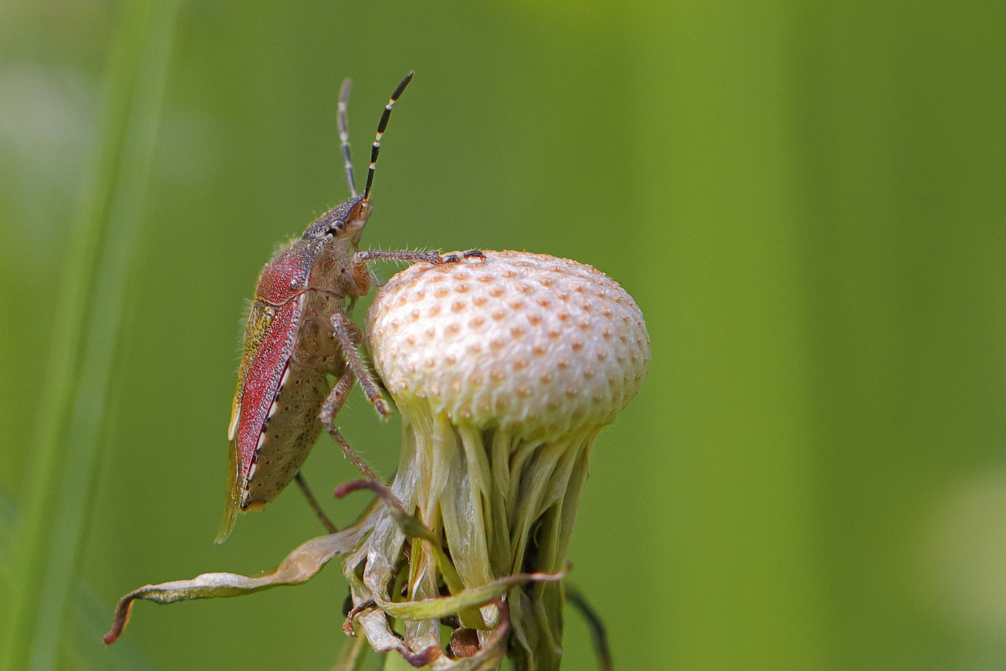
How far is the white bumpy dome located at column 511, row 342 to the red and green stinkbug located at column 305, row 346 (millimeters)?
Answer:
11 mm
